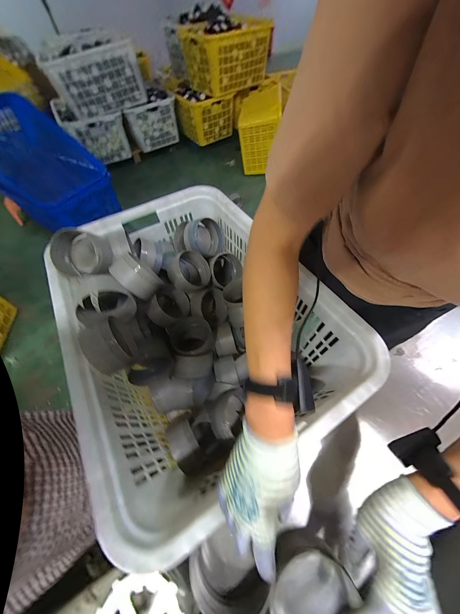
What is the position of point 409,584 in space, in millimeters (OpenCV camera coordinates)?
(213, 329, 234)

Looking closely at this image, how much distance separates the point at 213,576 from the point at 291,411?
38.3cm

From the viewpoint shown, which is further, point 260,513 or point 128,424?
point 128,424

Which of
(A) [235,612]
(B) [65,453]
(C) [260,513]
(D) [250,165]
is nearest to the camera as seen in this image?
(C) [260,513]

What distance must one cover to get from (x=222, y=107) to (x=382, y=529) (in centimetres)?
293.0

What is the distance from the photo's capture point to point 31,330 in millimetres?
1400

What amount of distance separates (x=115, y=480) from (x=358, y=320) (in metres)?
0.554

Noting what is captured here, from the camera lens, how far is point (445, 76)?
0.111 metres

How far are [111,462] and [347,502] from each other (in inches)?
17.99

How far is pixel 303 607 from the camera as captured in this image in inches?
12.84

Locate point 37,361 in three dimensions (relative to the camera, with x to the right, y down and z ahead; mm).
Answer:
(-1219, 345, 1296)

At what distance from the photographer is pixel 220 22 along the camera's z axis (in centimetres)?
166.9

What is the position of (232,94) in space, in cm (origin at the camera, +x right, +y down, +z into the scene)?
(2.4, -207.4, 200.6)

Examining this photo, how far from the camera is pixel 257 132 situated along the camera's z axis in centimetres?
184.0

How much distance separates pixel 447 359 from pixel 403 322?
23.3 centimetres

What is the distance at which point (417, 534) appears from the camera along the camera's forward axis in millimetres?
254

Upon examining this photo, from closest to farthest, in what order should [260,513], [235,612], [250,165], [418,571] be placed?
[260,513]
[418,571]
[235,612]
[250,165]

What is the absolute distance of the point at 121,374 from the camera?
0.565 m

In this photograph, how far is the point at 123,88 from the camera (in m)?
1.929

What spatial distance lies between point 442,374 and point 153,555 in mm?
702

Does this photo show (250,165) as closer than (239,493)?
No

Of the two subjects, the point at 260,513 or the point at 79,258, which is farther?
the point at 79,258

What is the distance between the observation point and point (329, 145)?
147 millimetres
